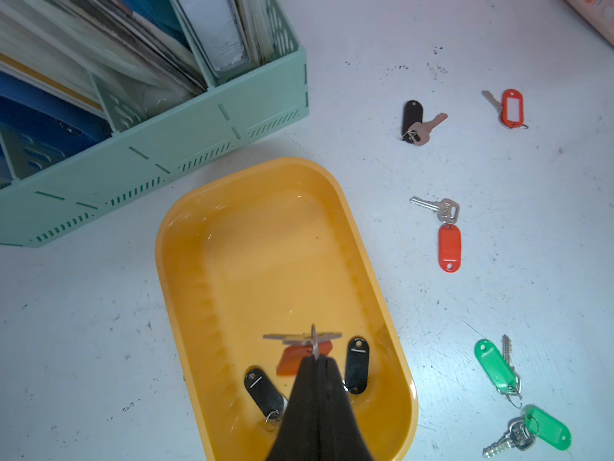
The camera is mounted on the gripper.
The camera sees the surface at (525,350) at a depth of 25.8 cm.
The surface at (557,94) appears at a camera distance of 29.4 cm.
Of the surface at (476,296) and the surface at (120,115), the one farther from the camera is the surface at (476,296).
